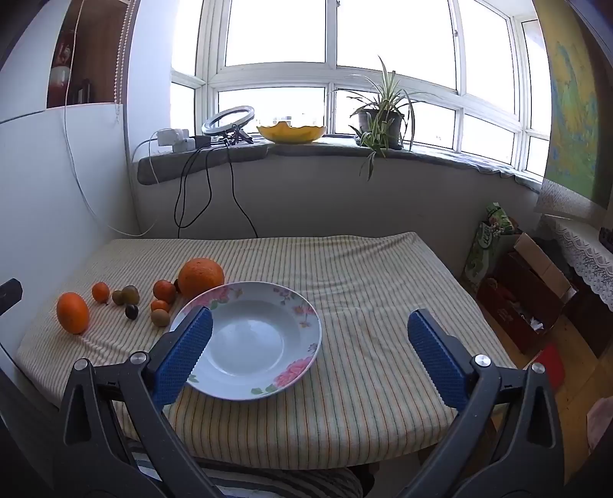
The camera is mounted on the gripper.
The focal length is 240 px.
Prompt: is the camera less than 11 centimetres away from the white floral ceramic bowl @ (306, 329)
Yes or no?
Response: No

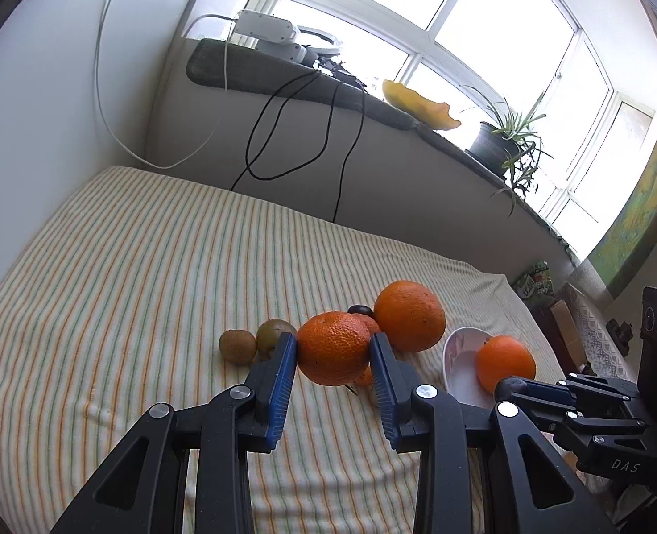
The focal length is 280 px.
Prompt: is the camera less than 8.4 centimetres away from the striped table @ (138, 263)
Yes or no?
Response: No

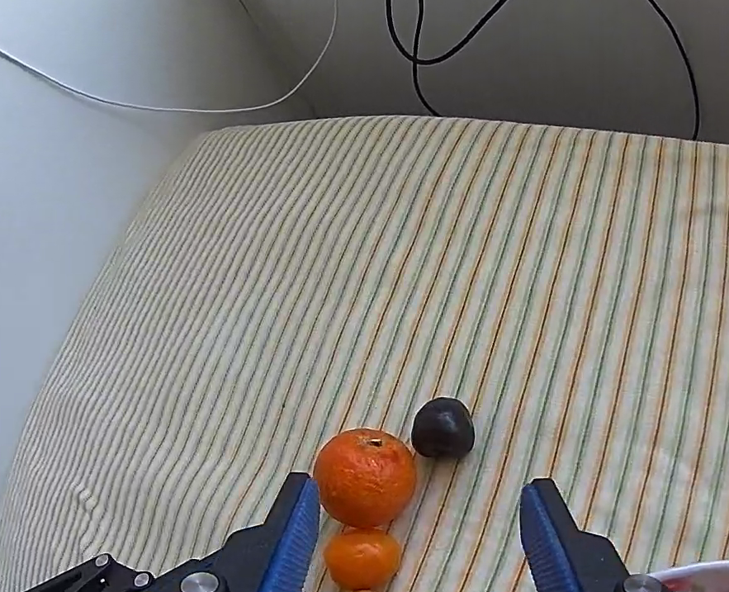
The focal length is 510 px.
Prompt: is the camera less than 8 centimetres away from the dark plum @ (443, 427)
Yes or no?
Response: No

